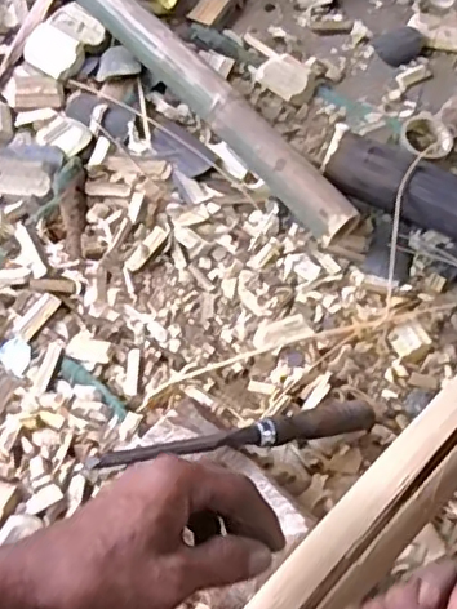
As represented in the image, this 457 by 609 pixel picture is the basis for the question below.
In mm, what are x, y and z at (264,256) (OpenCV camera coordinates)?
(33, -46, 691)

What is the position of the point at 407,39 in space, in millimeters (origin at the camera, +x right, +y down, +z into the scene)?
(198, -295, 816)

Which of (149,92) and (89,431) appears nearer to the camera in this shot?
(89,431)

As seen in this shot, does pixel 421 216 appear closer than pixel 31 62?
Yes

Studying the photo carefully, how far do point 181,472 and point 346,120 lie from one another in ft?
1.626

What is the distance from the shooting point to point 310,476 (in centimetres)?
59.7

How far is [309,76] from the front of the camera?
0.783 metres

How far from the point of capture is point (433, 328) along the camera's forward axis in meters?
0.672

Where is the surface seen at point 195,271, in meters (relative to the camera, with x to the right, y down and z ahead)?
(-0.031, -0.031, 0.684)

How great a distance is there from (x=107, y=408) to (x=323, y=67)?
0.440 meters

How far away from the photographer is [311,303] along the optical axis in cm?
67.0

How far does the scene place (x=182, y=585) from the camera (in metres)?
0.367

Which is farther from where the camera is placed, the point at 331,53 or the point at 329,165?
the point at 331,53

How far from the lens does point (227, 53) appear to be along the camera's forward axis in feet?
2.606

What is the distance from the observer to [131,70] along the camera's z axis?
752mm

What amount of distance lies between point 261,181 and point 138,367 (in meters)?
0.221

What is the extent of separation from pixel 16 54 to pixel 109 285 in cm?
28.9

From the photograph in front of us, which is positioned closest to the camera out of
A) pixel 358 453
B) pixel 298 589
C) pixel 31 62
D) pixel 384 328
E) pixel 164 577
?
pixel 164 577

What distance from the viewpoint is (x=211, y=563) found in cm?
37.9

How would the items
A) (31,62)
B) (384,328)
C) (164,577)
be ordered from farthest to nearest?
(31,62) → (384,328) → (164,577)

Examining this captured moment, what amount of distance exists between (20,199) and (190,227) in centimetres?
16.6

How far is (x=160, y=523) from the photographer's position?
37.2 cm

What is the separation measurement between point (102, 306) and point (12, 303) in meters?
0.080
